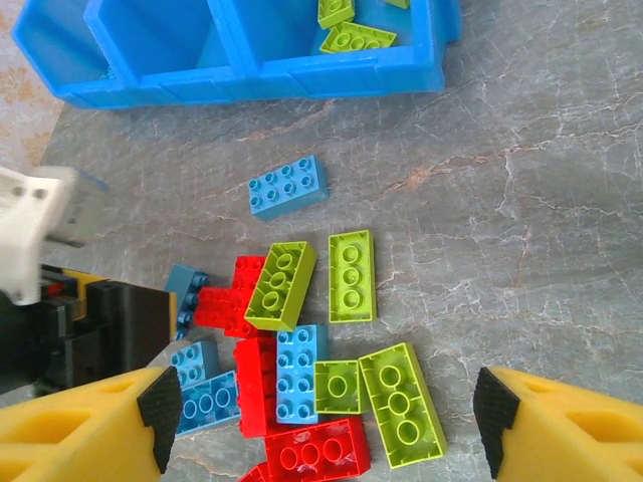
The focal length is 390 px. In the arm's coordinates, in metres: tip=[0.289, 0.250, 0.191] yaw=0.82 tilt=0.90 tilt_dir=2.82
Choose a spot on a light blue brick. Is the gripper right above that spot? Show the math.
Light blue brick: pixel (302, 346)
Going straight down, the gripper lands at: (458, 379)
Offset right in the image: about -0.098 m
Offset up in the image: about 0.021 m
Image right, in the arm's axes = (cos(yaw), sin(yaw)) = (cos(0.82), sin(0.82)) = (0.682, 0.731)
Image up, in the arm's axes = (-sin(yaw), cos(yaw)) = (-0.731, 0.682)
Move = offset right * image right + offset up * image up = -0.098 * (0.682, 0.731) + 0.021 * (-0.731, 0.682) = (-0.082, -0.057) m
Goal = tip + move = (0.289, 0.250) + (-0.082, -0.057) = (0.207, 0.193) m
Distance to move = sqrt((-0.082)^2 + (-0.057)^2) = 0.100 m
Lined up (within 0.02 m)? 0.100 >= 0.02, so no
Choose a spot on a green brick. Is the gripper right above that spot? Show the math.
Green brick: pixel (352, 260)
Going straight down, the gripper lands at: (458, 379)
Offset right in the image: about -0.064 m
Offset up in the image: about 0.081 m
Image right, in the arm's axes = (cos(yaw), sin(yaw)) = (cos(0.82), sin(0.82)) = (0.682, 0.731)
Image up, in the arm's axes = (-sin(yaw), cos(yaw)) = (-0.731, 0.682)
Move = offset right * image right + offset up * image up = -0.064 * (0.682, 0.731) + 0.081 * (-0.731, 0.682) = (-0.103, 0.008) m
Goal = tip + move = (0.289, 0.250) + (-0.103, 0.008) = (0.186, 0.258) m
Distance to move = sqrt((-0.103)^2 + 0.008^2) = 0.103 m
Lined up (within 0.02 m)? 0.103 >= 0.02, so no
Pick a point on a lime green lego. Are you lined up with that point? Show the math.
Lime green lego: pixel (409, 426)
Going straight down, the gripper lands at: (458, 379)
Offset right in the image: about -0.028 m
Offset up in the image: about -0.026 m
Image right, in the arm's axes = (cos(yaw), sin(yaw)) = (cos(0.82), sin(0.82)) = (0.682, 0.731)
Image up, in the arm's axes = (-sin(yaw), cos(yaw)) = (-0.731, 0.682)
Move = offset right * image right + offset up * image up = -0.028 * (0.682, 0.731) + (-0.026) * (-0.731, 0.682) = (0.000, -0.038) m
Goal = tip + move = (0.289, 0.250) + (0.000, -0.038) = (0.289, 0.212) m
Distance to move = sqrt(0.000^2 + (-0.038)^2) = 0.038 m
Lined up (within 0.02 m)? 0.038 >= 0.02, so no
